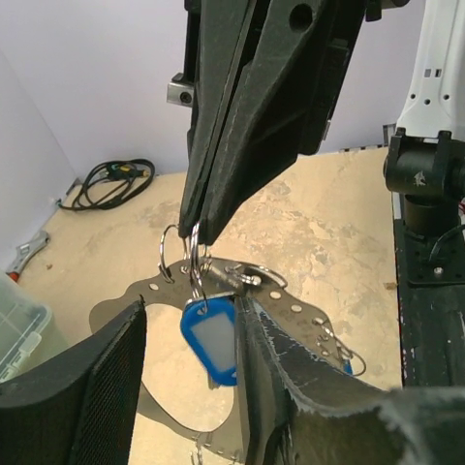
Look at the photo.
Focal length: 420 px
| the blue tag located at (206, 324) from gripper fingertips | 1.0 cm |
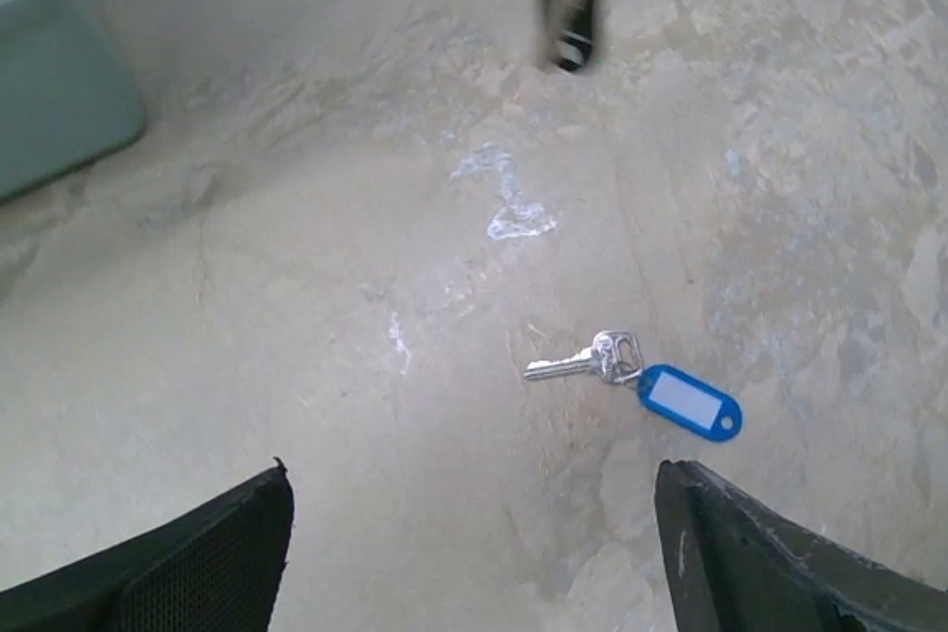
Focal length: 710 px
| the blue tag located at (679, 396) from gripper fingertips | 18.5 cm |
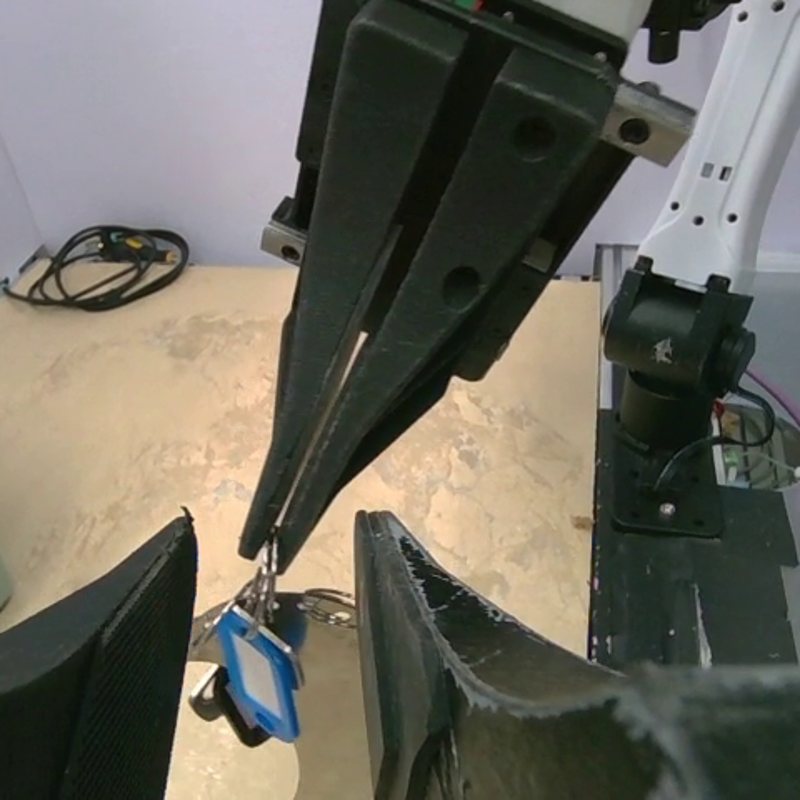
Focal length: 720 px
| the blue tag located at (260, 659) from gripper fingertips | 4.6 cm |
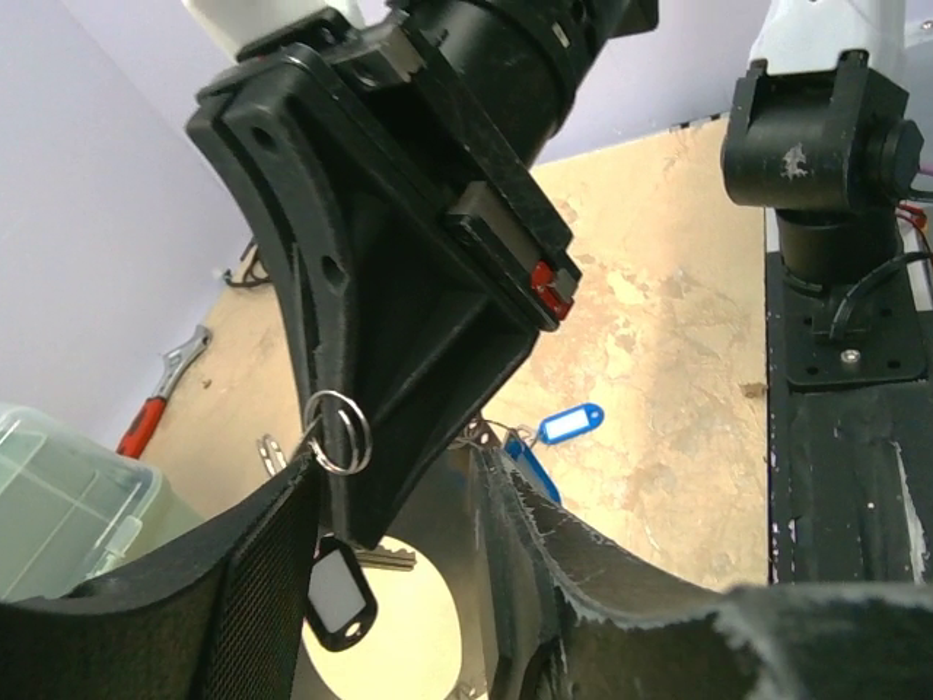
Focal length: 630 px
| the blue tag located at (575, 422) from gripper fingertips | 31.8 cm |
